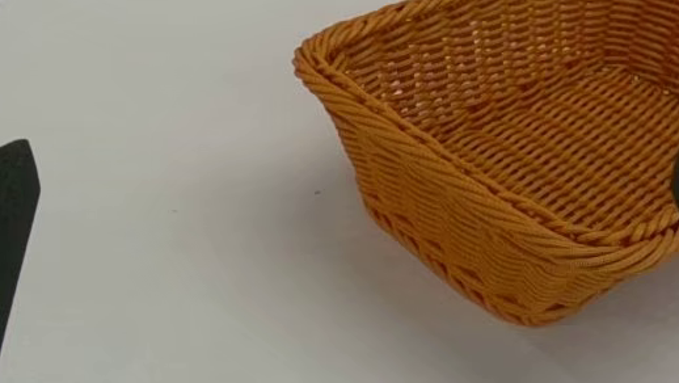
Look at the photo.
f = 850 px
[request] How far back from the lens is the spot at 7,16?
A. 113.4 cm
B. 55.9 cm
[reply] B
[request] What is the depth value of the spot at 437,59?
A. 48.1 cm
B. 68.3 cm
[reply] A
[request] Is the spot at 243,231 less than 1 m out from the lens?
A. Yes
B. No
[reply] A
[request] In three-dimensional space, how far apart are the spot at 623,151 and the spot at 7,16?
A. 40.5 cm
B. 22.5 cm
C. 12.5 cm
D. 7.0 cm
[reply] A
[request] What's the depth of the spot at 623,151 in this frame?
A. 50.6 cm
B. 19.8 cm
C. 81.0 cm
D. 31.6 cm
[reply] A
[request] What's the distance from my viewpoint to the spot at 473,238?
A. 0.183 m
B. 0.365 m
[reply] B
